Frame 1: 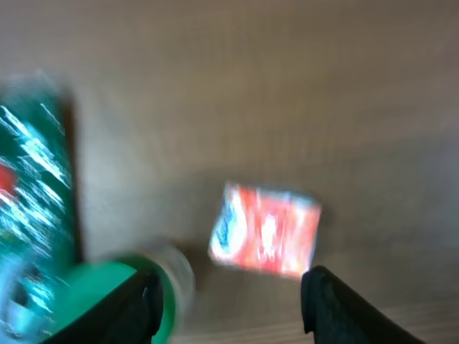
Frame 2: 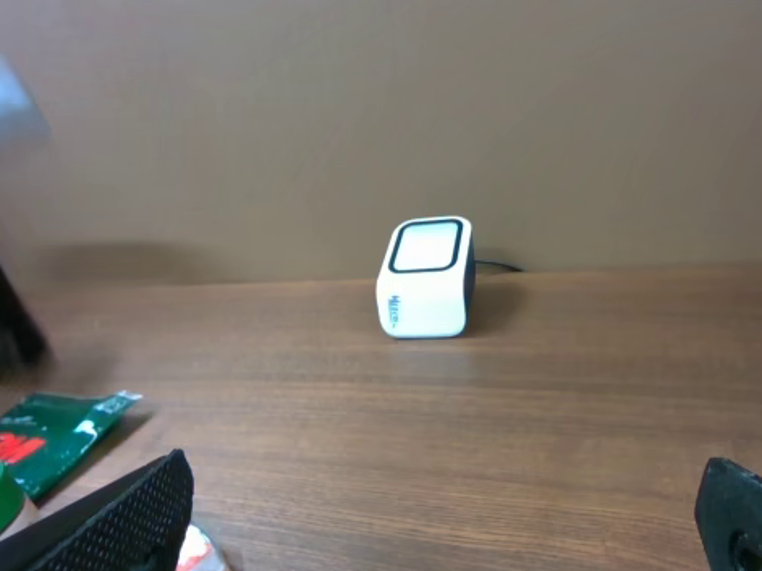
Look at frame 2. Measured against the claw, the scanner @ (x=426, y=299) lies left.
